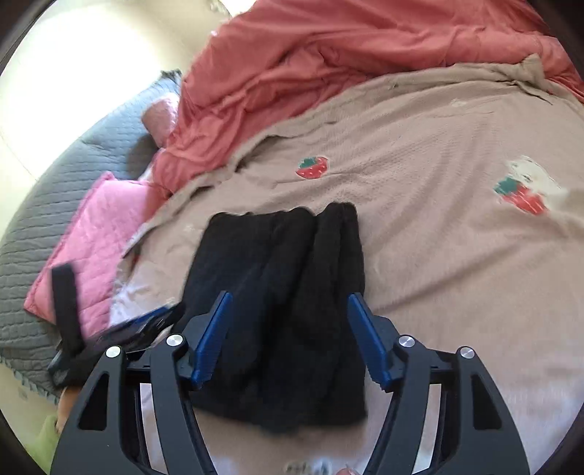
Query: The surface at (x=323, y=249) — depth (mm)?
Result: 193 millimetres
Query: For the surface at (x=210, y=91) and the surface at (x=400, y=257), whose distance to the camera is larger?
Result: the surface at (x=210, y=91)
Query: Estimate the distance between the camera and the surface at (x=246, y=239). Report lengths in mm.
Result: 244 millimetres
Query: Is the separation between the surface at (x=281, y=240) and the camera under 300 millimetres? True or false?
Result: true
